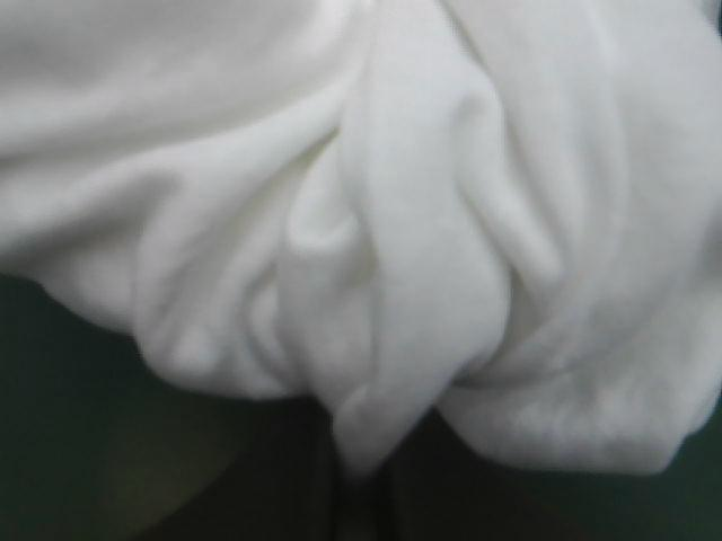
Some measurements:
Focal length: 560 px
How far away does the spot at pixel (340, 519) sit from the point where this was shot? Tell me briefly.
From the lens, the spot at pixel (340, 519) is about 0.095 m away.
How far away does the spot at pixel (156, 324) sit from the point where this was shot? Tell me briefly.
From the lens, the spot at pixel (156, 324) is about 0.082 m away.
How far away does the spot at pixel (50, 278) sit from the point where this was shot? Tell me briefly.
From the lens, the spot at pixel (50, 278) is about 0.087 m away.
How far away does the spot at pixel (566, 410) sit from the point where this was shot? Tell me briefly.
From the lens, the spot at pixel (566, 410) is about 0.091 m away.
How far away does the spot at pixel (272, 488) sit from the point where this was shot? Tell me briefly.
From the lens, the spot at pixel (272, 488) is about 0.069 m away.
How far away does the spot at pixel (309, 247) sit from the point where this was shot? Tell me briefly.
From the lens, the spot at pixel (309, 247) is about 0.074 m away.
